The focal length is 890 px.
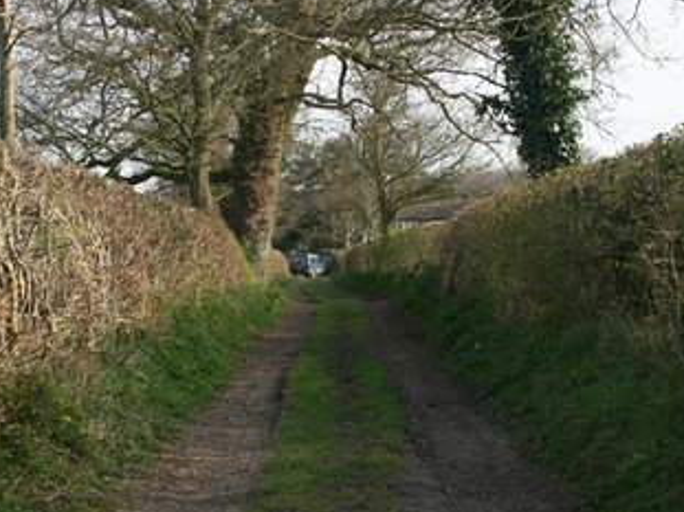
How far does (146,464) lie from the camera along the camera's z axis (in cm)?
777

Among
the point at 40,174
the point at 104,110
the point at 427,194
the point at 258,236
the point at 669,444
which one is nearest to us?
the point at 669,444

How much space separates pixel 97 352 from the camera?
925cm

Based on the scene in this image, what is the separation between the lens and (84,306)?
919cm

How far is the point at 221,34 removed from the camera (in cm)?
1674

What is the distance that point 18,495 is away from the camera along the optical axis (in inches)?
234

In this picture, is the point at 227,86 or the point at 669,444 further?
the point at 227,86

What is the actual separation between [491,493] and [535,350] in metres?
3.91

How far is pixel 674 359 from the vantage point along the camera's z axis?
24.5ft

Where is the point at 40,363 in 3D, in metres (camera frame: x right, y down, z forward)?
(-2.63, 0.94, 7.63)

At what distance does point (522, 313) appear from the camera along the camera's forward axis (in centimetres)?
1212

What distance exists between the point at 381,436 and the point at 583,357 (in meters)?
2.36

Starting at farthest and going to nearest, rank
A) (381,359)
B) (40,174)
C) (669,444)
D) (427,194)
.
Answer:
(427,194) > (381,359) > (40,174) > (669,444)

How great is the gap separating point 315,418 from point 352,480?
2.37m

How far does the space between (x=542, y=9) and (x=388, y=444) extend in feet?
35.9

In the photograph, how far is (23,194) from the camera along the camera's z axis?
804 cm

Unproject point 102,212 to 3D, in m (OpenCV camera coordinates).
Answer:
(-2.81, -0.51, 10.34)

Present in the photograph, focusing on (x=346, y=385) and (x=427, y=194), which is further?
(x=427, y=194)

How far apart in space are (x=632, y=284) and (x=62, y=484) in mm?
6172

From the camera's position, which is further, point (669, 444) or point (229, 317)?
point (229, 317)

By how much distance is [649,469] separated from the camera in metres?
6.28

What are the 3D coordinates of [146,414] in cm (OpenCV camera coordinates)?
(-197, 160, 881)

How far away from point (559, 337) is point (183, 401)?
4.48m
